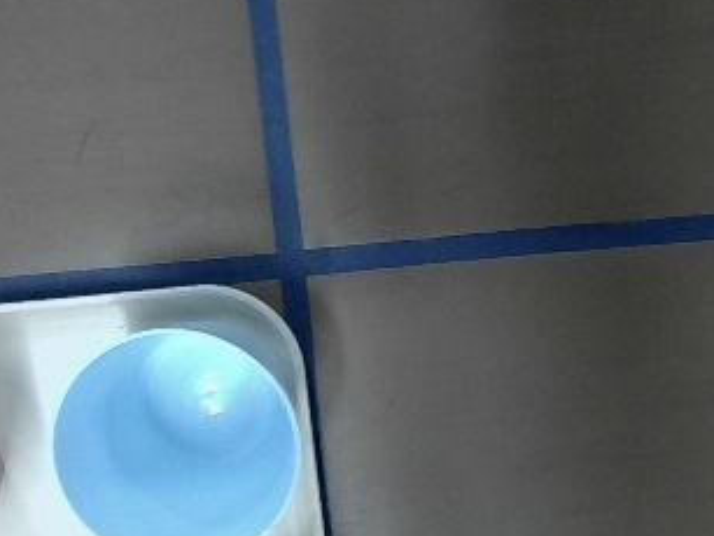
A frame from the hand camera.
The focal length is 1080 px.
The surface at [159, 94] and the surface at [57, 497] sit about 15.9 centimeters from each other.
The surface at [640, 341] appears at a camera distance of 41.4 centimeters.
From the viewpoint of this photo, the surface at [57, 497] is 42.0 centimeters away.
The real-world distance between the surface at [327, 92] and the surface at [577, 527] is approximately 19.5 centimeters.
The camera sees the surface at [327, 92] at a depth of 40.3 centimeters.
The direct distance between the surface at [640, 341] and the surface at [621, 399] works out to 2.4 centimeters.
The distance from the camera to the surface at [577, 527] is 42.2 centimeters.
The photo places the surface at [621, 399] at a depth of 41.7 centimeters.
